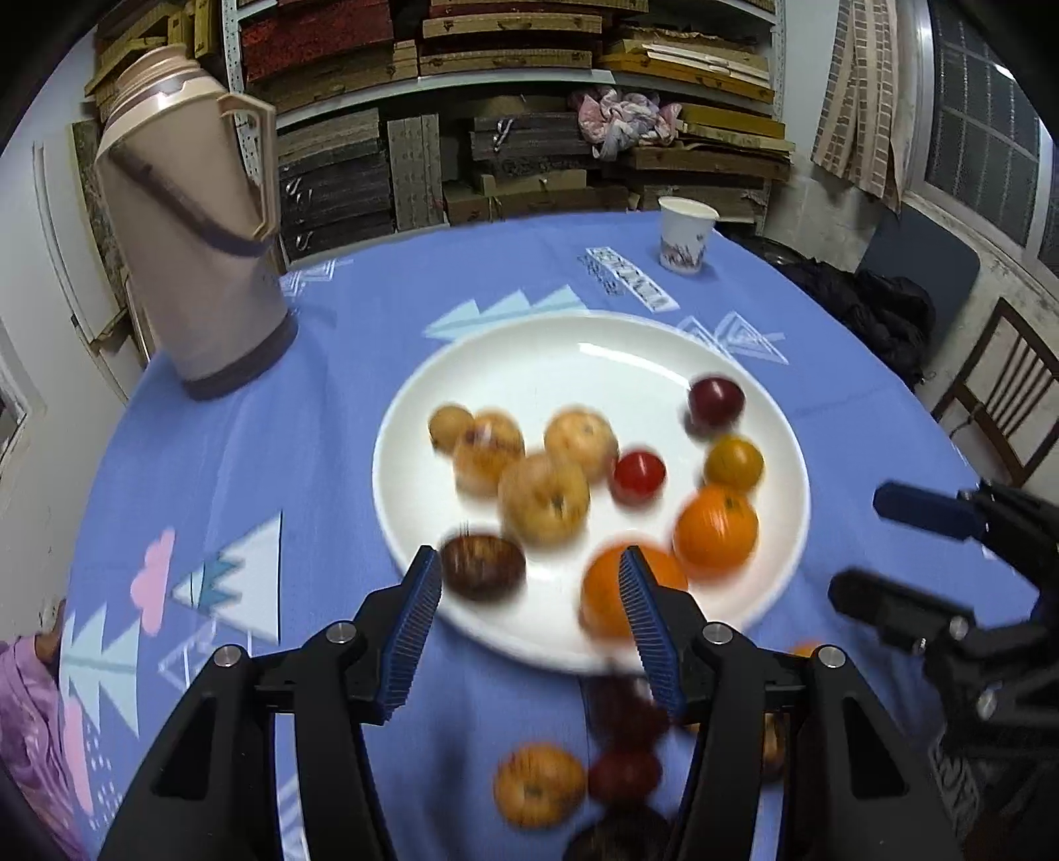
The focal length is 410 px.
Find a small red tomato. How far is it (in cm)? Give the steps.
Pixel: (637, 476)
Opposite edges: (624, 504), (650, 451)
Apparent size = √((650 - 624)² + (504 - 451)²) = 59 px
Actual size ≈ 3.2 cm
Depth = focal length × actual size / apparent size = 410 × 3.2 / 59 = 22.2 cm
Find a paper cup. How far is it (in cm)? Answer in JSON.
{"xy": [689, 222], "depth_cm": 38.8}
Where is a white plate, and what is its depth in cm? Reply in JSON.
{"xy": [630, 369], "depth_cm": 30.2}
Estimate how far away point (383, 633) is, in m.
0.078
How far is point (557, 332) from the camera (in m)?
0.308
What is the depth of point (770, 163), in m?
1.060
